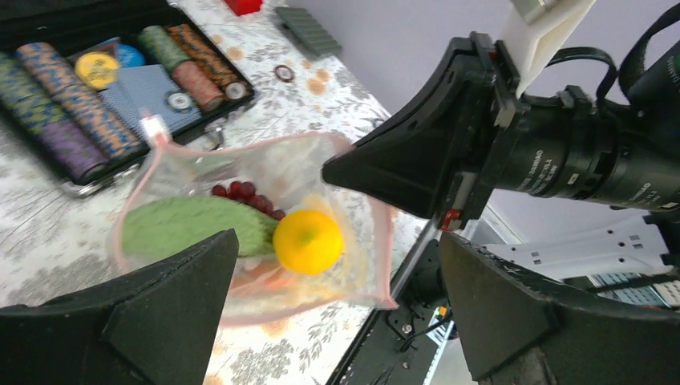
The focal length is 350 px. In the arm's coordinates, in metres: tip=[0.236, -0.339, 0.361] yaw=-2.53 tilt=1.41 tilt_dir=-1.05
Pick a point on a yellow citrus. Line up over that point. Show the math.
Yellow citrus: pixel (308, 234)
Going straight down, the gripper lands at: (201, 334)
Gap right in the image ~ 0.049 m
Gap up in the image ~ 0.066 m
Image right, in the arm's axes = (cos(yaw), sin(yaw)) = (cos(-2.53), sin(-2.53)) = (-0.819, -0.574)
Image up, in the arm's axes = (-sin(yaw), cos(yaw)) = (0.574, -0.819)
Move = gap right * image right + gap up * image up = 0.049 * (-0.819, -0.574) + 0.066 * (0.574, -0.819) = (-0.002, -0.082) m
Goal = tip + move = (0.236, -0.339) + (-0.002, -0.082) = (0.234, -0.421) m
Distance to move = sqrt((-0.002)**2 + (-0.082)**2) = 0.082 m
Lined up to begin with (within 0.02 m)? 0.082 >= 0.02, so no
